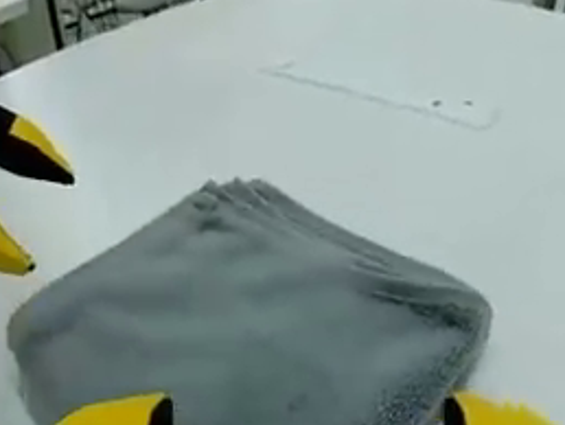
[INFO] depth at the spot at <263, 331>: 0.195 meters
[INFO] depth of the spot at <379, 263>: 0.226 meters
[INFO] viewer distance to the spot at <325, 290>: 0.211 meters
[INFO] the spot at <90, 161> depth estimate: 0.410 meters
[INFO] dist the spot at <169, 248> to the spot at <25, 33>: 2.567 meters
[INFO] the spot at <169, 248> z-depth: 0.247 meters
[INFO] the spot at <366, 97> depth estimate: 0.463 meters
